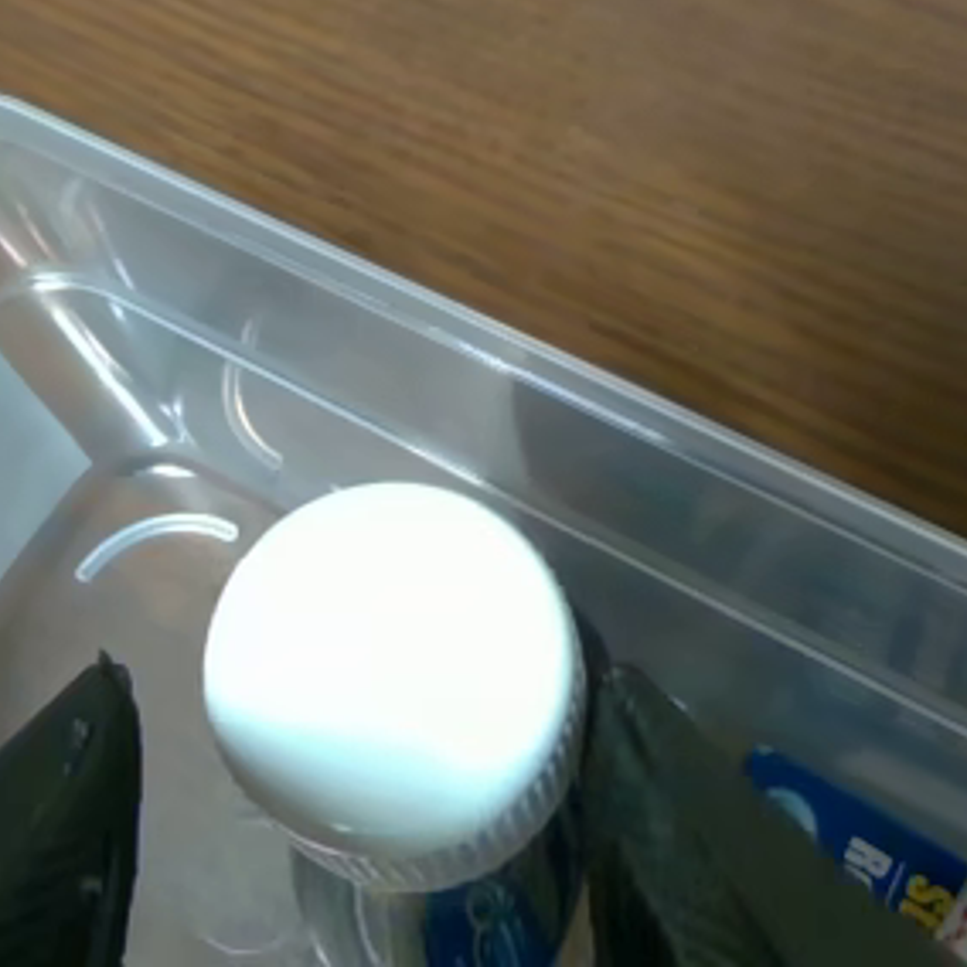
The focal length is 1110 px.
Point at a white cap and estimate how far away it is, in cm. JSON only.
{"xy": [389, 645], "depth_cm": 8.2}
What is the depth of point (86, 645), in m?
0.200
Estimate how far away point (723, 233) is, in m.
0.229
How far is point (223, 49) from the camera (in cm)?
26.1
